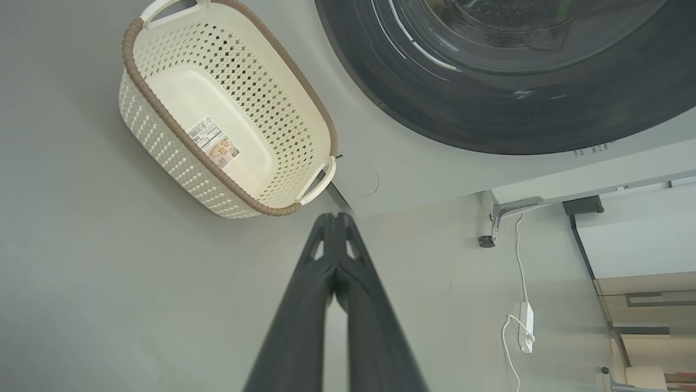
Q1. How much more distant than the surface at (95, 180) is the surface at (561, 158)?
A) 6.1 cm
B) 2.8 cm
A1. A

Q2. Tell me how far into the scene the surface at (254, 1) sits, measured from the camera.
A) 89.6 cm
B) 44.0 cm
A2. B

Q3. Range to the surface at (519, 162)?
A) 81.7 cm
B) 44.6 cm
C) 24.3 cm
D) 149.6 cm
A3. B

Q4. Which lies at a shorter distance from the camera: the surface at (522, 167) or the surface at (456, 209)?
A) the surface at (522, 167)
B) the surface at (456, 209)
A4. A

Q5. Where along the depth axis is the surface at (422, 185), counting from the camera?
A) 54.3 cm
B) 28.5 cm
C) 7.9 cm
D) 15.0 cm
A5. A

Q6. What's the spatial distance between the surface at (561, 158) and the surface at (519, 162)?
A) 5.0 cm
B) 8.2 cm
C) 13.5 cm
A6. A

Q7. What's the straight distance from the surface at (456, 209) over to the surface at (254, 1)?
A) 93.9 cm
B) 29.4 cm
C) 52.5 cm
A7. A

